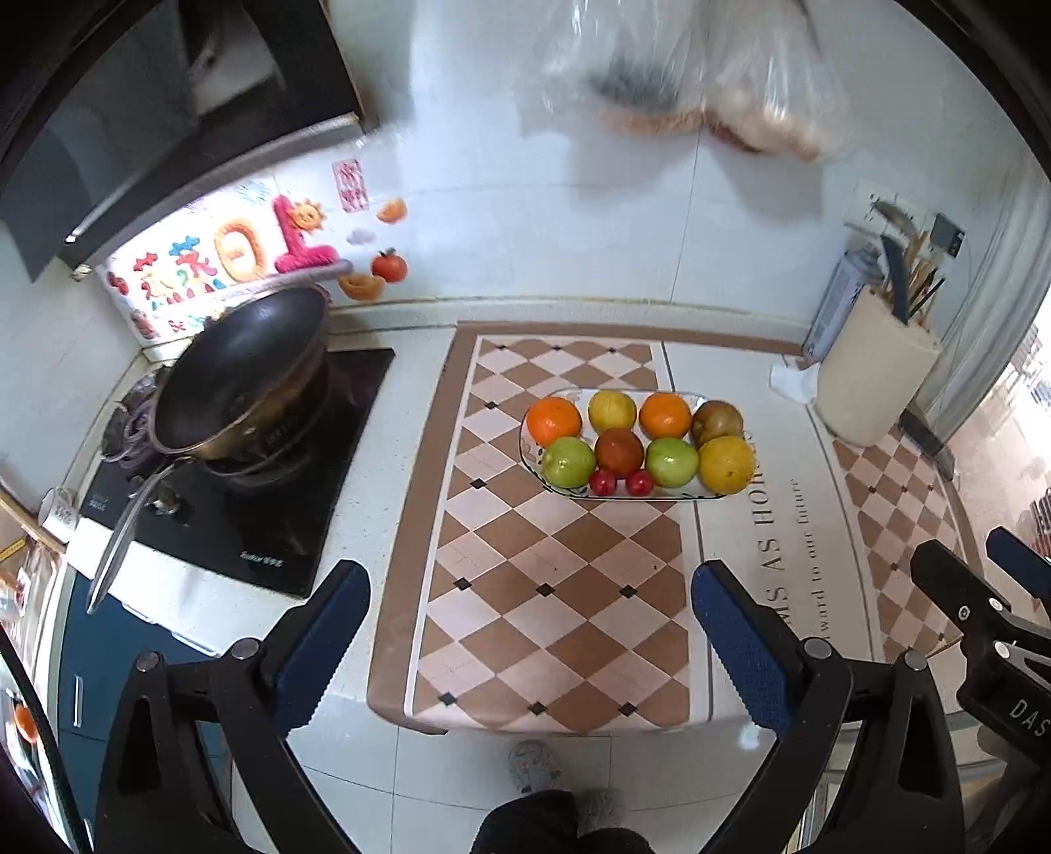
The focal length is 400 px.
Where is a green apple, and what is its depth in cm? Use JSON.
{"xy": [567, 464], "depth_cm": 40.9}
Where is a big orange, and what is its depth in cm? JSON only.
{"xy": [552, 419], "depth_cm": 44.2}
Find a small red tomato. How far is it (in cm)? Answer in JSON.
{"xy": [640, 485], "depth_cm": 40.5}
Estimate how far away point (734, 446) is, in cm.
38.2
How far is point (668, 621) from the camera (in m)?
0.358
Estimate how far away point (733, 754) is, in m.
0.793
